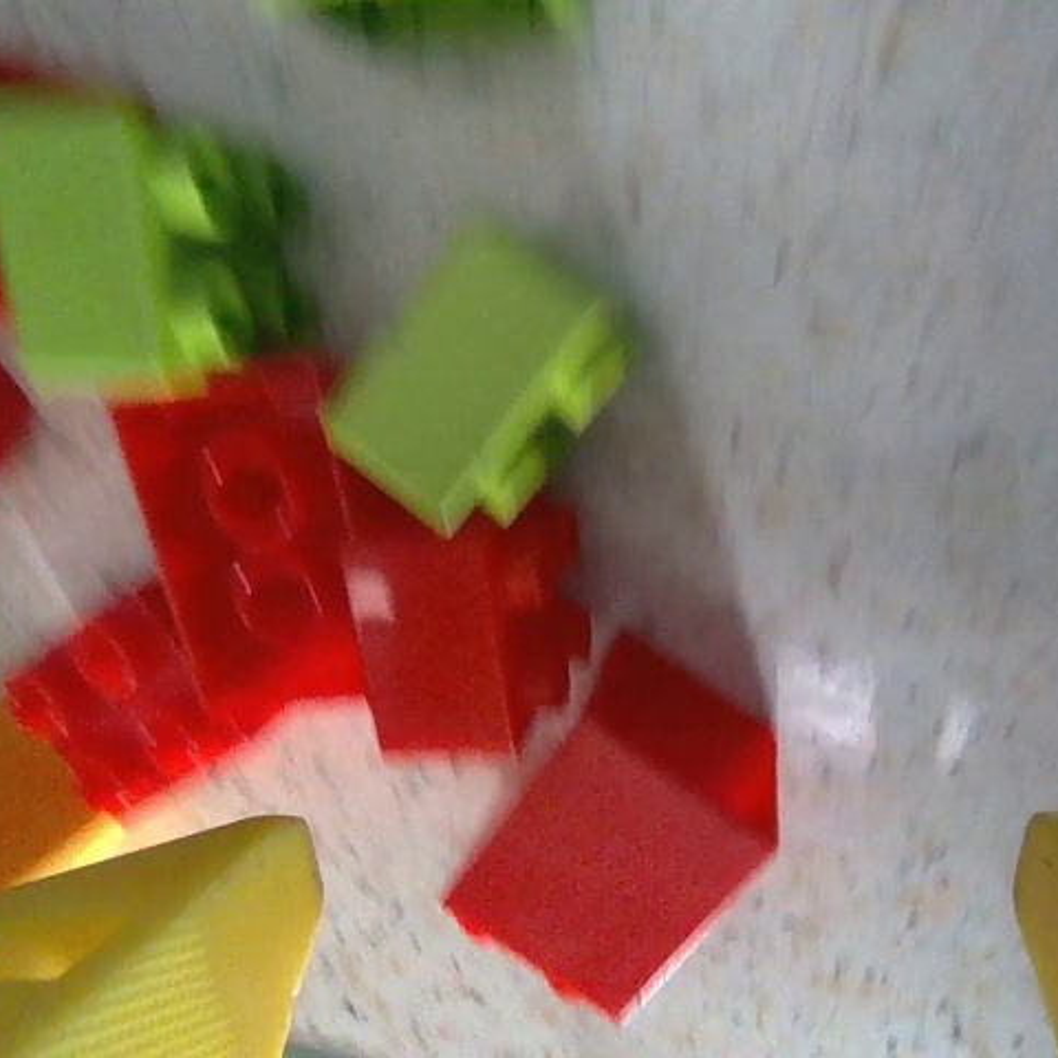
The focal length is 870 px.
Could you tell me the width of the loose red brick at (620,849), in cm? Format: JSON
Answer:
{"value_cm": 3.1}
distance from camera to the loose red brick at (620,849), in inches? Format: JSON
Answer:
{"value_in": 4.5}
